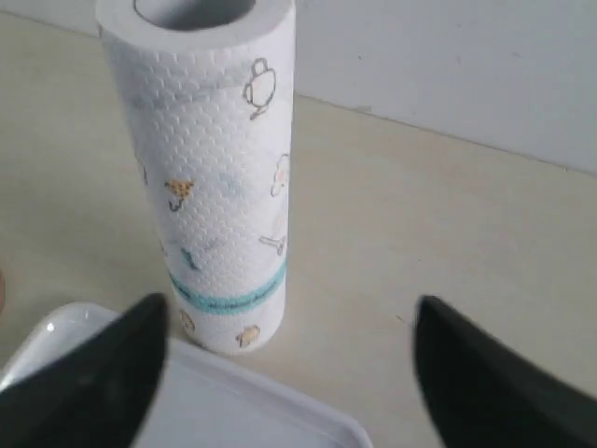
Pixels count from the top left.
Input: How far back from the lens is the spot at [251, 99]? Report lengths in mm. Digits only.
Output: 189
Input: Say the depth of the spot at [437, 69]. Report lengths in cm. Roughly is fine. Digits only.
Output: 46
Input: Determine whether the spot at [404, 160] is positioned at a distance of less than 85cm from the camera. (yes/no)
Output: yes
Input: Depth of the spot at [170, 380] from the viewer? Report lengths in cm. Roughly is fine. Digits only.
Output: 33
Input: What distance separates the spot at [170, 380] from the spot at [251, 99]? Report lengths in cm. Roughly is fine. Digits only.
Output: 23
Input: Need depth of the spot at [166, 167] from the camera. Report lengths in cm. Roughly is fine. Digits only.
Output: 21
